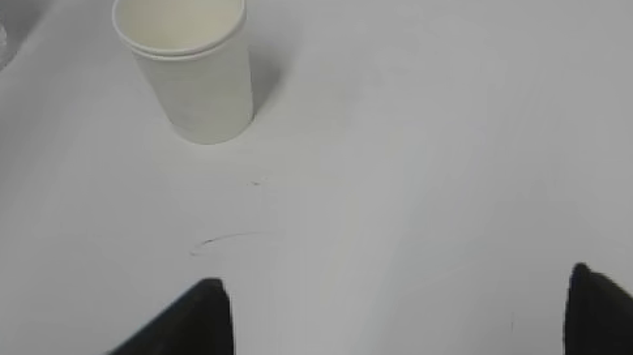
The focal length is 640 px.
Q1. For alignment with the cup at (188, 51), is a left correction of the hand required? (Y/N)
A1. Y

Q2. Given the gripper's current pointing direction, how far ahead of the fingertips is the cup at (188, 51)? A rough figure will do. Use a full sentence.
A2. Moving straight along its axis, the tool tip reaches the level of the cup at (188, 51) after 235 mm.

